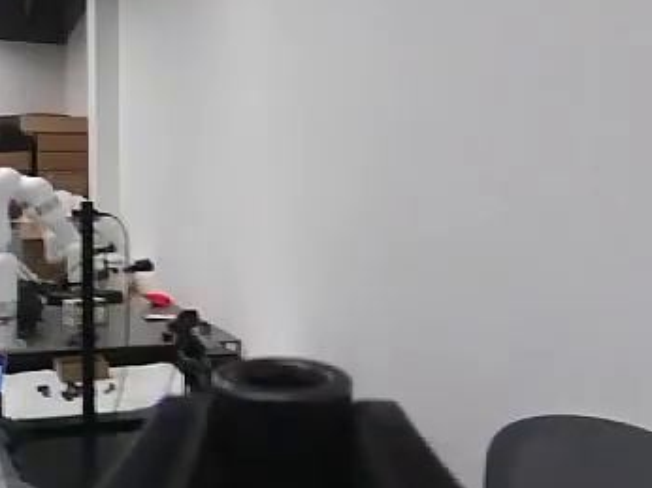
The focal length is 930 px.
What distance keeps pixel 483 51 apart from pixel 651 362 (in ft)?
2.140

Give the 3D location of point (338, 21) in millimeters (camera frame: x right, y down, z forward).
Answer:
(30, -556, 2311)

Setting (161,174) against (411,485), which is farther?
(161,174)

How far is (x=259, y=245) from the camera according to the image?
112.44 inches

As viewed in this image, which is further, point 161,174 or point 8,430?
point 161,174

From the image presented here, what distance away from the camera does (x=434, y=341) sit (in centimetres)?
187.8

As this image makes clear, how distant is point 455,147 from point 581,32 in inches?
15.87

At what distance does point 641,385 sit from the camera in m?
1.350

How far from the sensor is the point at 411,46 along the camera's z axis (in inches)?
77.25

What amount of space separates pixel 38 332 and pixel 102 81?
8.288 ft

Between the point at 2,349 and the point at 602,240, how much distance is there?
2089mm

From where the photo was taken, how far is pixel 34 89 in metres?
7.131

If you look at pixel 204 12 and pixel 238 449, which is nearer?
pixel 238 449

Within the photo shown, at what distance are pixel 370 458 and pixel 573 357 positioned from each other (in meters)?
1.439

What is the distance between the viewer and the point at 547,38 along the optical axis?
1529 millimetres

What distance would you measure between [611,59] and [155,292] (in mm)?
3073

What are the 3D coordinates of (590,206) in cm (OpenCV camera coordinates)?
(39.8, -5.8, 143.4)

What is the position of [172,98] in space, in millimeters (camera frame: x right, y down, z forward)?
(-652, -617, 3896)

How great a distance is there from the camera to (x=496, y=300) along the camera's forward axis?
1671mm

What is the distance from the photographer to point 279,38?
271.2cm

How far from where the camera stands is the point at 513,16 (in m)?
1.618

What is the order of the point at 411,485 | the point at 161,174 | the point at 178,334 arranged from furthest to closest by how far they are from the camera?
the point at 161,174 > the point at 178,334 > the point at 411,485

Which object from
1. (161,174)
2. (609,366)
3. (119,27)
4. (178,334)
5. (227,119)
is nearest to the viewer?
(609,366)
